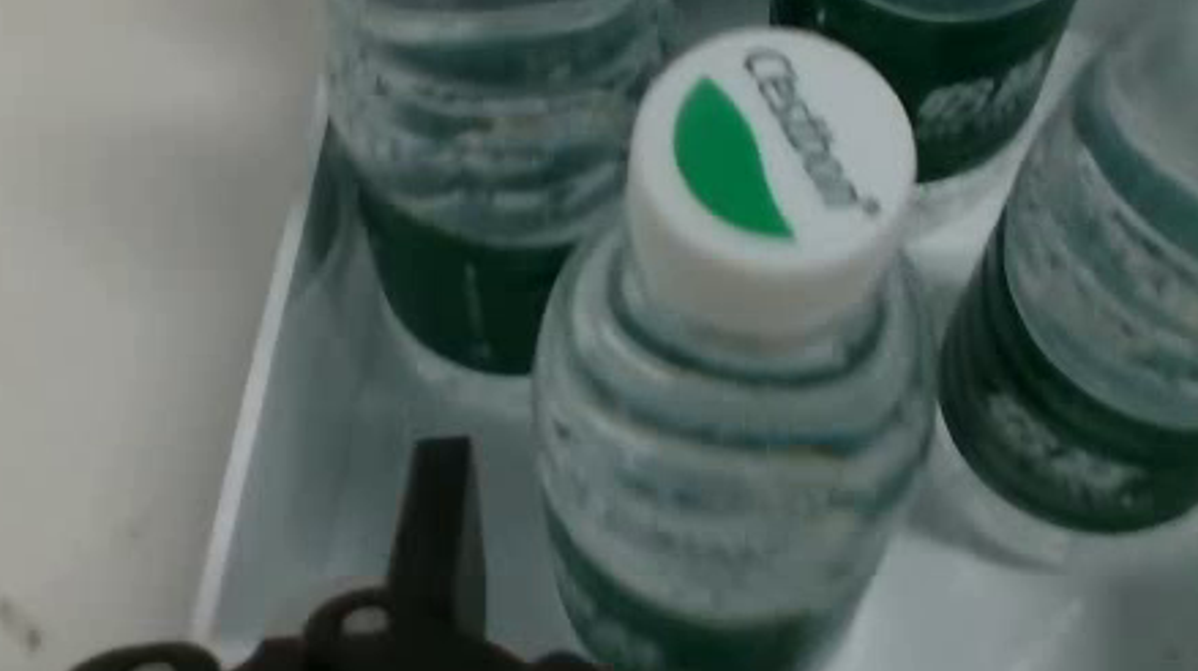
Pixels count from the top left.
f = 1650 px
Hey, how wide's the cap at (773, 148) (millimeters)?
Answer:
30 mm.
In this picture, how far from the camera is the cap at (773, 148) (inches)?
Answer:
7.1 in.
